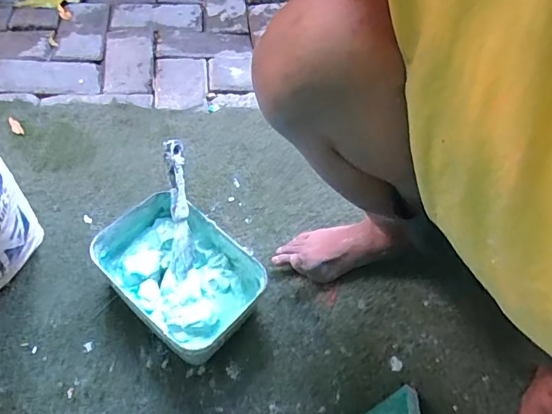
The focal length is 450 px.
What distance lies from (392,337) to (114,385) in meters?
0.35

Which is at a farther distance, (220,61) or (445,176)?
(220,61)

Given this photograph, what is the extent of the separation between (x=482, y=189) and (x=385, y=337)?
0.37 meters

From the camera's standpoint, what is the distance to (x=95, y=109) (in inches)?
31.24

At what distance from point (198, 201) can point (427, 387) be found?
398mm

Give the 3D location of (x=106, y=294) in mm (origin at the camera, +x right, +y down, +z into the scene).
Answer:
(-223, 114, 583)

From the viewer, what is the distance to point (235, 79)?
894 mm

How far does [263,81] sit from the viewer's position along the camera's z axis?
1.079 feet

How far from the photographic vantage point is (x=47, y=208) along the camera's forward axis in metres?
0.65

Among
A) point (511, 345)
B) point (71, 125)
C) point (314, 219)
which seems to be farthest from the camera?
point (71, 125)

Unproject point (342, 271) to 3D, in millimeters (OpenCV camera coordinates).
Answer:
(90, 89, 624)

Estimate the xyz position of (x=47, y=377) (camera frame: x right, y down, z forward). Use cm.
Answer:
(-27.1, 20.2, 52.4)

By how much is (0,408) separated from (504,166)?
1.834 feet

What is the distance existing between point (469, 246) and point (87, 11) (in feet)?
3.22

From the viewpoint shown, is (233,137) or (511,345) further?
(233,137)

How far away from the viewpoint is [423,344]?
1.948 feet

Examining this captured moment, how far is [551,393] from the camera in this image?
487 millimetres

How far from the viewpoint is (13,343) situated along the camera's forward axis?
0.54 m

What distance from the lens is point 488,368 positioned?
580mm

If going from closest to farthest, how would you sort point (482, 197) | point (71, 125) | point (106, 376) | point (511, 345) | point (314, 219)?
point (482, 197) → point (106, 376) → point (511, 345) → point (314, 219) → point (71, 125)

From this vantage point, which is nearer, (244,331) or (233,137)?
(244,331)

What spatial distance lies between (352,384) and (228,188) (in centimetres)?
33.2

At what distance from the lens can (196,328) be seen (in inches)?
20.90
